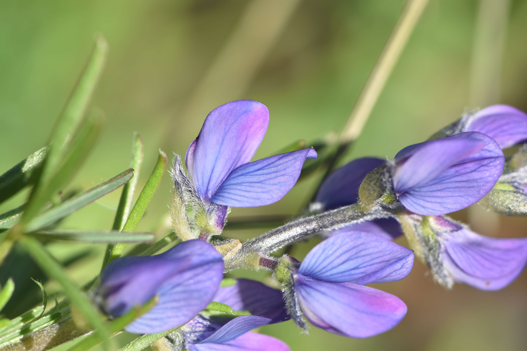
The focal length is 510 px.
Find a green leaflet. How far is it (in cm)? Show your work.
Pixel: (66, 130)
Edge pixels: (27, 222), (104, 39)
Span in pixels = sqrt((104 - 27)^2 + (222 - 39)^2) = 199 px
True span: about 1.6 cm
Depth = focal length * true span / span in pixels = 510 * 1.6 / 199 = 4.1 cm
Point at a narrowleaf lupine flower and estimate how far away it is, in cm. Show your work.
Pixel: (437, 175)
Edge pixels: (359, 195), (504, 158)
Span in pixels = sqrt((504 - 359)^2 + (195 - 158)^2) = 150 px
True span: about 1.5 cm
Depth = focal length * true span / span in pixels = 510 * 1.5 / 150 = 5.1 cm
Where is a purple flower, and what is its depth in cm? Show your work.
Pixel: (345, 283)
Edge pixels: (286, 293), (408, 273)
Span in pixels = sqrt((408 - 286)^2 + (293 - 273)^2) = 124 px
True span: about 1.2 cm
Depth = focal length * true span / span in pixels = 510 * 1.2 / 124 = 4.9 cm
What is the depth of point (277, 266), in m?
0.05
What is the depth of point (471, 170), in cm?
5.0
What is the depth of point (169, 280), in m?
0.04
